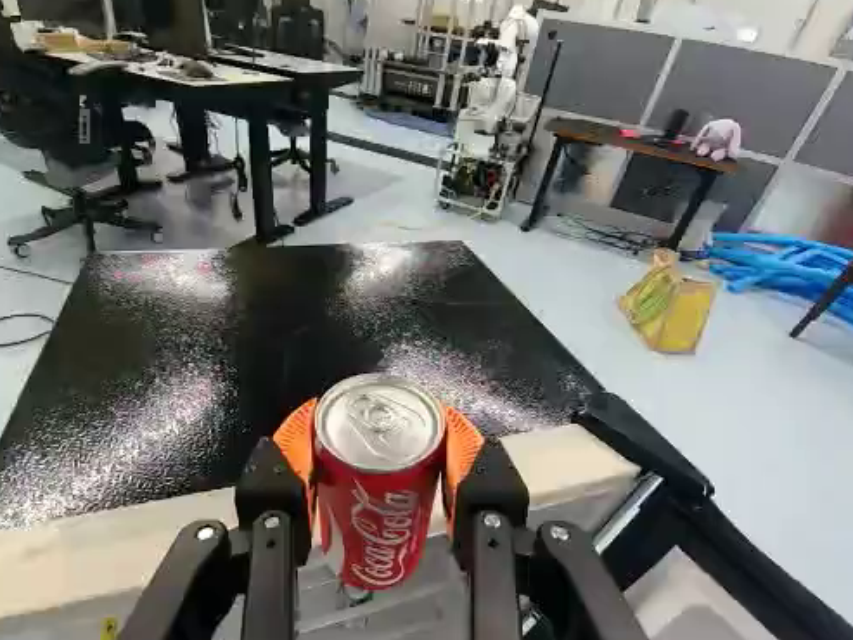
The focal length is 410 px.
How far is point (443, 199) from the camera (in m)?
2.91
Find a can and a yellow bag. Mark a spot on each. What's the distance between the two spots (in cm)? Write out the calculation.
Can: pixel (376, 422), depth ~ 17.3 cm
Yellow bag: pixel (665, 307), depth ~ 183.4 cm
Difference across the image ~ 130.8 cm
Depth difference = 183.4 - 17.3 = 166.1 cm
Total distance = sqrt(difference across the image**2 + depth difference**2) = sqrt(130.8**2 + 166.1**2) = 211.4 cm
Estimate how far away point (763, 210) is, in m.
2.66
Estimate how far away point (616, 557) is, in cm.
34.1
